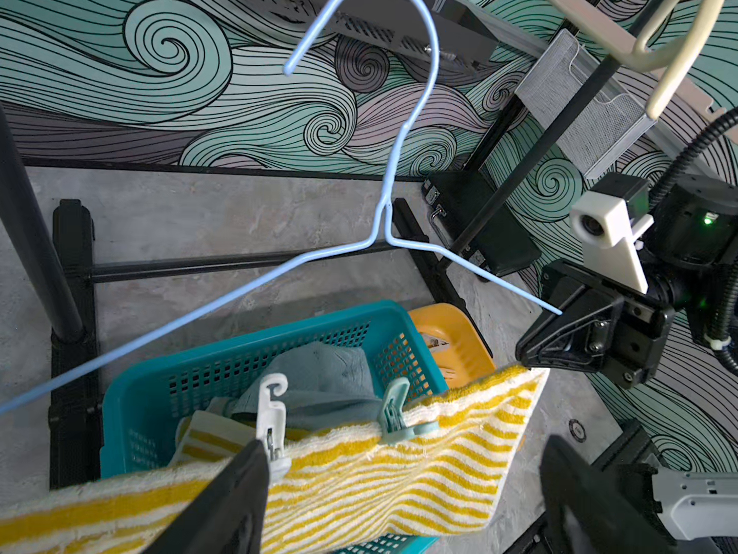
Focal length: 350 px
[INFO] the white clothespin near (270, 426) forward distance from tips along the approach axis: 5.9 centimetres
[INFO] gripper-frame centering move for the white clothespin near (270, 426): Left: 7.0 centimetres / down: 6.8 centimetres
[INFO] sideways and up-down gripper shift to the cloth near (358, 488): Left: 3.3 centimetres / down: 16.1 centimetres
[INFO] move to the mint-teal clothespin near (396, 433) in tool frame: Left: 0.5 centimetres / down: 10.2 centimetres / forward: 8.1 centimetres
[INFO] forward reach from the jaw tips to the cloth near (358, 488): 8.5 centimetres
